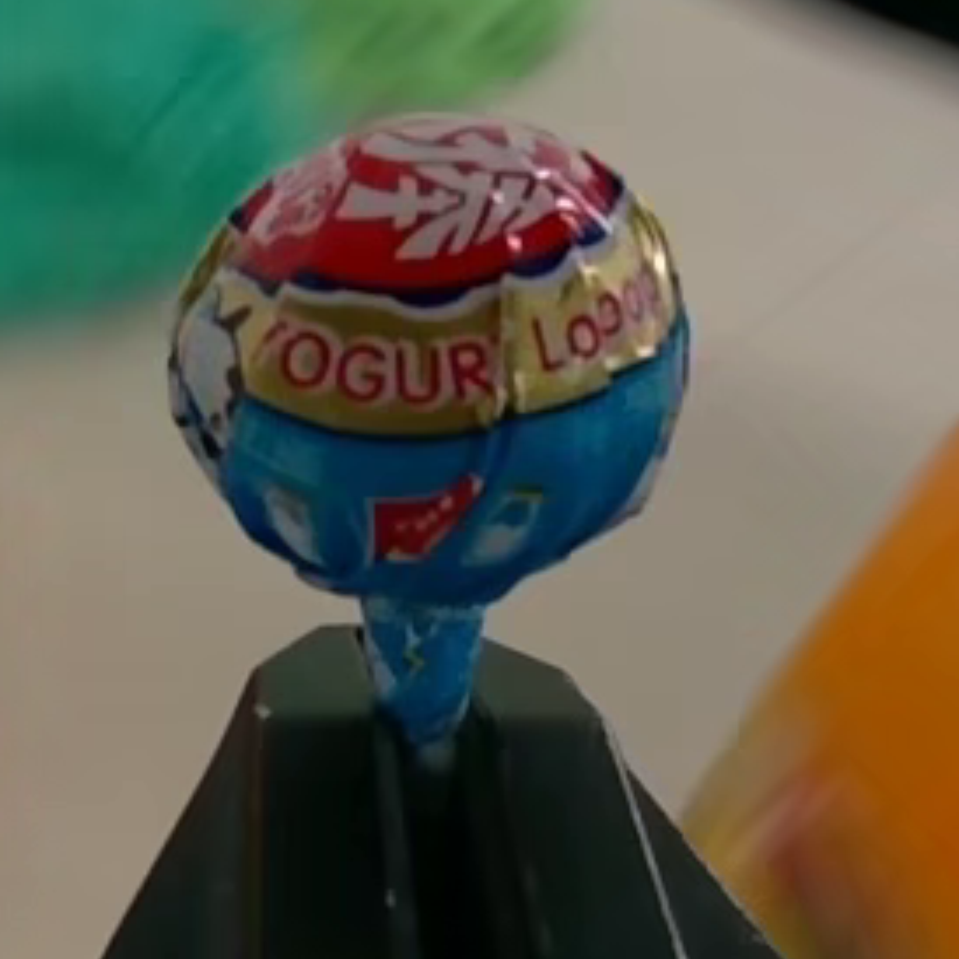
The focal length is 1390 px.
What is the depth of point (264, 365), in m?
0.07
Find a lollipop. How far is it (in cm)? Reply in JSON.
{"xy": [425, 369], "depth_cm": 7.0}
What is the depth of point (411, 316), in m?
0.07
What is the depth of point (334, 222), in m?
0.07
